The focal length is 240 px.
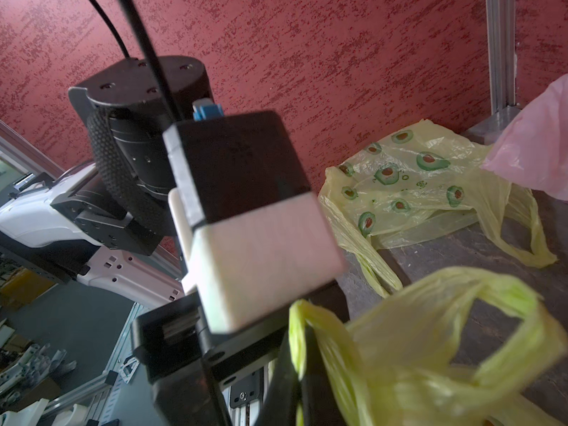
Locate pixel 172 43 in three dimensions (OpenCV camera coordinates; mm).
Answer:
(-218, -311, 475)

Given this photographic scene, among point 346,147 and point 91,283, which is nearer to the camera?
point 91,283

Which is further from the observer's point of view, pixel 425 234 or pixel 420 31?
pixel 420 31

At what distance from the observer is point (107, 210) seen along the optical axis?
189 mm

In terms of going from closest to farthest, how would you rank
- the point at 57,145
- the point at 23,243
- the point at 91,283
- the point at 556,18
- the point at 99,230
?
1. the point at 99,230
2. the point at 23,243
3. the point at 91,283
4. the point at 556,18
5. the point at 57,145

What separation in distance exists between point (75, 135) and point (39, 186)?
34.4 centimetres

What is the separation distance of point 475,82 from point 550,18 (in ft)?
0.511

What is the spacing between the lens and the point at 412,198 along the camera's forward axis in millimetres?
496

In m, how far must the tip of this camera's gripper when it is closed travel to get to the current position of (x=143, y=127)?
0.124

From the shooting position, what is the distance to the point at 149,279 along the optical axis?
388 millimetres

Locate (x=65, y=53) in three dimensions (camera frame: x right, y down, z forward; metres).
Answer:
(-0.421, -0.288, 0.474)

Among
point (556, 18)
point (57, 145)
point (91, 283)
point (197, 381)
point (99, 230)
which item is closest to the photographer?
point (197, 381)

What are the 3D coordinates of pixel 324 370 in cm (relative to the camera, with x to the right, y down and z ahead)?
(1.3, 4.5, 7.3)

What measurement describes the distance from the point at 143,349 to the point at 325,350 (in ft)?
0.256

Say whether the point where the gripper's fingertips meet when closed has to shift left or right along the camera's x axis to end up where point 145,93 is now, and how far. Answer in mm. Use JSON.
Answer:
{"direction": "left", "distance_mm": 76}

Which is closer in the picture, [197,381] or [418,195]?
[197,381]

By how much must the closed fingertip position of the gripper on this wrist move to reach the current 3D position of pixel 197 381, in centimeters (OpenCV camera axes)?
(-3.9, 1.3, 0.2)

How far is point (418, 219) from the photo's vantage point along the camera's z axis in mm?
480

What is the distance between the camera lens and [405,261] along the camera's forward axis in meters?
0.453

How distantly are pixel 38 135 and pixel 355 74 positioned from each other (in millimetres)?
724

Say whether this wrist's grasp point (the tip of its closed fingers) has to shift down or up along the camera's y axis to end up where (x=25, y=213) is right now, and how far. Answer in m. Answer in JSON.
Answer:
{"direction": "up", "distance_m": 0.049}

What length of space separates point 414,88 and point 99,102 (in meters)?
0.636

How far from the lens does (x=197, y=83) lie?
0.135 m

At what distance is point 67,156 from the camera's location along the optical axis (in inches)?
23.06

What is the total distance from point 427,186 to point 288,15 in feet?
1.399

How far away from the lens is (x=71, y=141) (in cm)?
56.8

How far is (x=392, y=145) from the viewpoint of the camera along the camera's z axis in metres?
0.576
